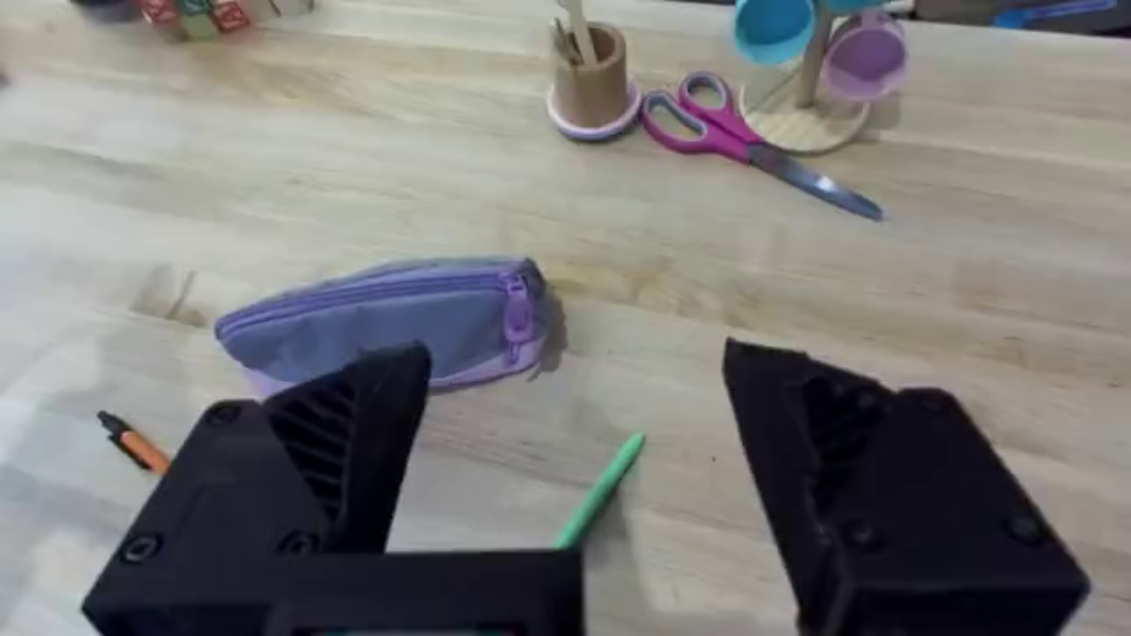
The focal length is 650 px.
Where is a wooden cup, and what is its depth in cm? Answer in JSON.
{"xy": [591, 85], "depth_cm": 49.0}
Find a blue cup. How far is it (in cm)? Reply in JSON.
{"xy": [787, 34], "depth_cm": 45.6}
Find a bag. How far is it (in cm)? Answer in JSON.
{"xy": [465, 306], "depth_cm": 39.5}
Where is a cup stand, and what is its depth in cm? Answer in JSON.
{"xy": [806, 122], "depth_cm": 50.6}
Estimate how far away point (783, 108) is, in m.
0.515
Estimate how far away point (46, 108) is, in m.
0.649
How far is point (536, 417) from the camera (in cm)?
44.1
